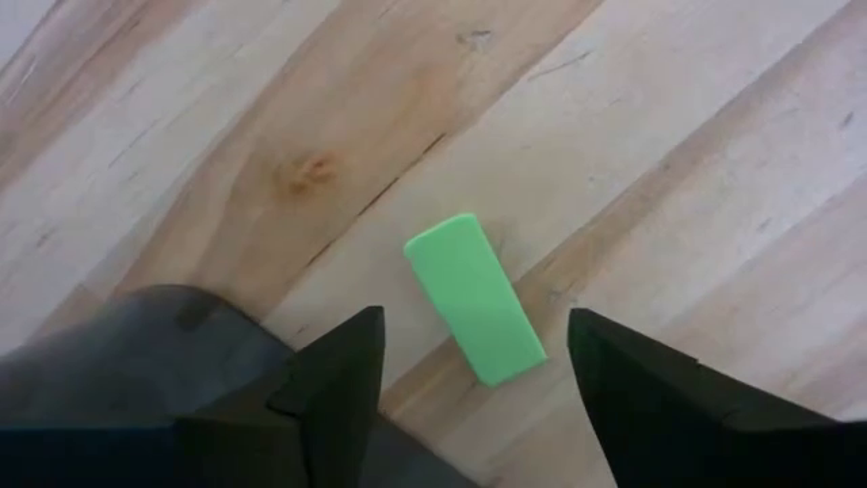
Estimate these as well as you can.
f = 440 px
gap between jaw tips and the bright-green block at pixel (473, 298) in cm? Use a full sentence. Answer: Distance from the claw tips to the bright-green block at pixel (473, 298) is estimated at 2.2 centimetres.
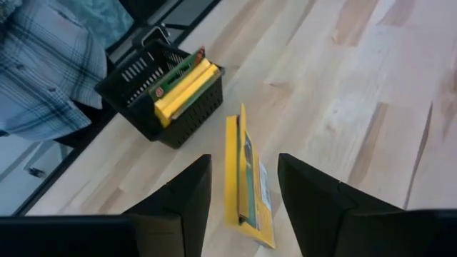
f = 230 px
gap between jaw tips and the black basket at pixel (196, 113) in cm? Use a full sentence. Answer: Distance from the claw tips to the black basket at pixel (196, 113) is estimated at 16.7 centimetres.
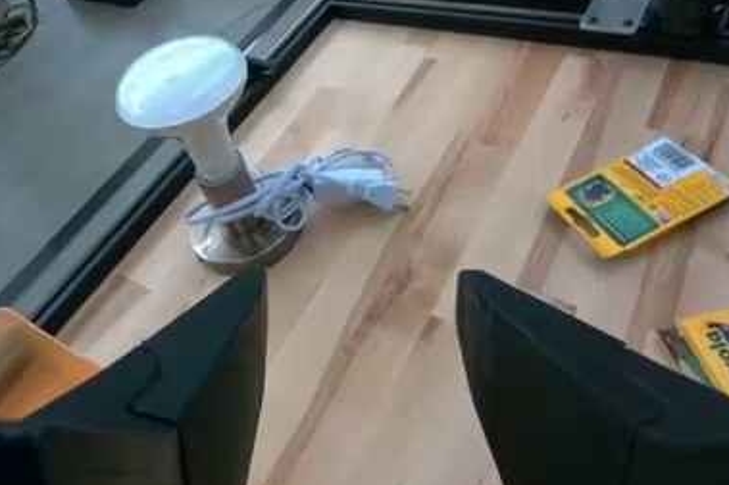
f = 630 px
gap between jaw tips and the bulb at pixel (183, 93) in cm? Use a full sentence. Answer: Distance from the claw tips to the bulb at pixel (183, 93) is estimated at 33.1 centimetres.
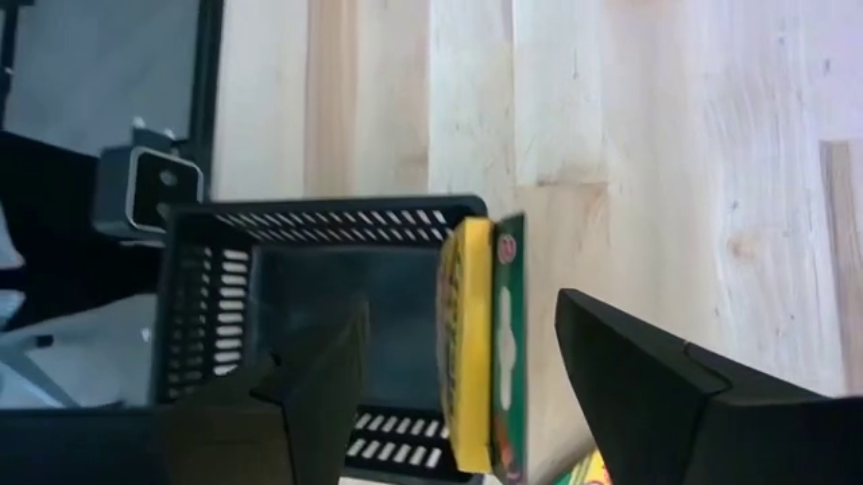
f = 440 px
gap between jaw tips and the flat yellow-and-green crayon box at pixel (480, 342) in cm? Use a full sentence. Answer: Distance from the claw tips to the flat yellow-and-green crayon box at pixel (480, 342) is estimated at 1.7 centimetres.
